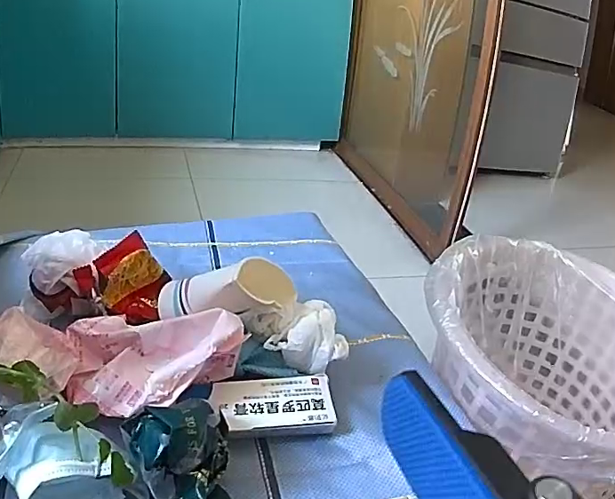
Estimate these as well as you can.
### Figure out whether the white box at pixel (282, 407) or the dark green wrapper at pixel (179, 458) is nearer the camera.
the dark green wrapper

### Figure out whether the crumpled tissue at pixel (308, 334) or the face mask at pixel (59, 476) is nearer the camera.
the face mask

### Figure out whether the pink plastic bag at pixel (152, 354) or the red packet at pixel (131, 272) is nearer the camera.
the pink plastic bag

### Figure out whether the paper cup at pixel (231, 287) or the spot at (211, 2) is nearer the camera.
the paper cup at pixel (231, 287)

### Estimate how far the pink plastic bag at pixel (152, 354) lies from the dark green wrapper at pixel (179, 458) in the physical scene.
approx. 8.0 cm

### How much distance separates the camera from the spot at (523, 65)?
approx. 199.3 cm

